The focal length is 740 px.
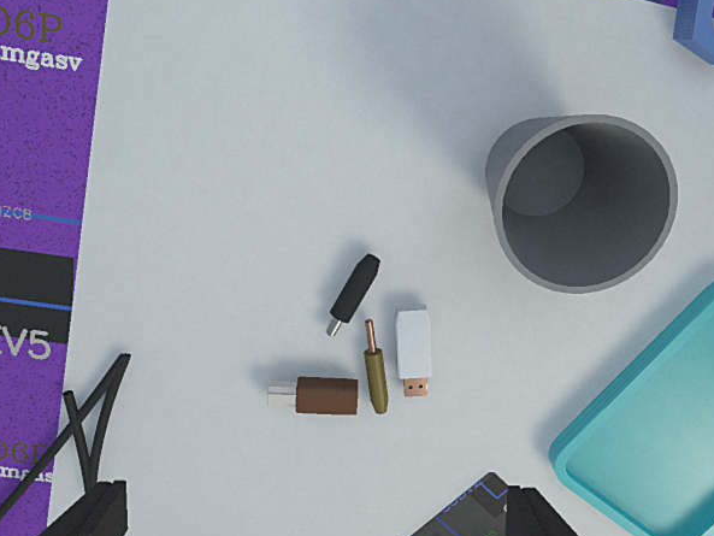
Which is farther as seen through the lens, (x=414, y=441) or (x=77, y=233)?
(x=414, y=441)

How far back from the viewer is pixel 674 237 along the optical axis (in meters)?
0.373

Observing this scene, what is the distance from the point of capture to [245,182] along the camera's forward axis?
0.359 m

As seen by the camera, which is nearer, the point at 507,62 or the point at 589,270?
the point at 589,270

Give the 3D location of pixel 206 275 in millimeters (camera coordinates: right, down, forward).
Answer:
(-76, 4, 374)

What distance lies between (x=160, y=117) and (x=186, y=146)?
0.017m

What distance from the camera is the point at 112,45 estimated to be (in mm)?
338

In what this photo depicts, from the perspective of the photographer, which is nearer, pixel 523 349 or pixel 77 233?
pixel 77 233

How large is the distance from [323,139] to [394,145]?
34mm

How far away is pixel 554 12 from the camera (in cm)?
33.8

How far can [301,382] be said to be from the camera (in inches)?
15.12

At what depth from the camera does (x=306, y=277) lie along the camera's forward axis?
375 mm

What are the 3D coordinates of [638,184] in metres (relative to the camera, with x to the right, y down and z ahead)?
(0.117, -0.035, 0.309)

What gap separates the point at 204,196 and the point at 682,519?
0.322 meters

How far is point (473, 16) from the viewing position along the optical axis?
33.7 centimetres

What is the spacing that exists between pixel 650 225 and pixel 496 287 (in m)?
0.097

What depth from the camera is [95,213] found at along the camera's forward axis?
36.3 cm

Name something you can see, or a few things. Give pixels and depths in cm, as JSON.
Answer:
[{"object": "card", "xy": [462, 529], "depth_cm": 42.5}, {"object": "nut", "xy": [700, 24], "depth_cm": 32.1}, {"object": "cup", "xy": [580, 200], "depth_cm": 35.4}, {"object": "plug", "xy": [316, 395], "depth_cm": 38.1}]
